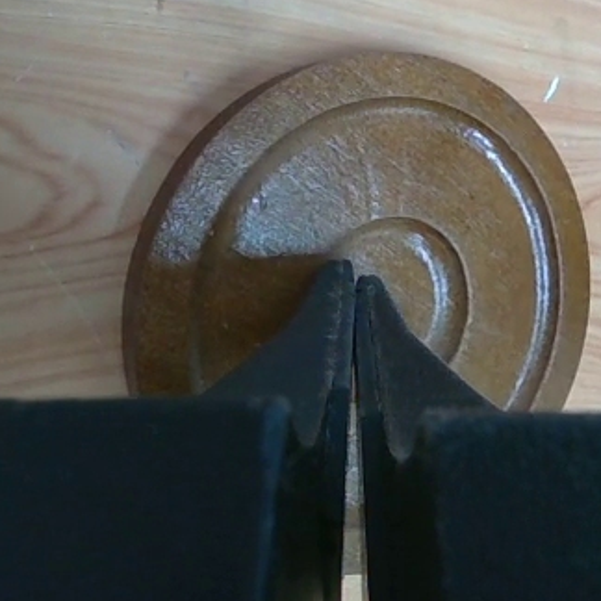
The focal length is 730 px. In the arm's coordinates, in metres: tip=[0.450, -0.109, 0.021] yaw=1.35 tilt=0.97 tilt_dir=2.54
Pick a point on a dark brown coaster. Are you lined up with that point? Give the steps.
Dark brown coaster: pixel (360, 208)
Spot straight below the gripper: (336, 281)
Offset right in the image ~ 0.001 m
Offset up in the image ~ 0.016 m
Image right, in the arm's axes = (cos(yaw), sin(yaw)) = (cos(1.35), sin(1.35)) = (0.219, 0.976)
Image up, in the arm's axes = (-sin(yaw), cos(yaw)) = (-0.976, 0.219)
Move = offset right * image right + offset up * image up = 0.001 * (0.219, 0.976) + 0.016 * (-0.976, 0.219) = (-0.015, 0.004) m
New position = tip + move = (0.450, -0.109) + (-0.015, 0.004) = (0.435, -0.105) m
Length of the move = sqrt((-0.015)**2 + 0.004**2) = 0.016 m
Lined up (within 0.02 m)? 0.016 < 0.02, so yes
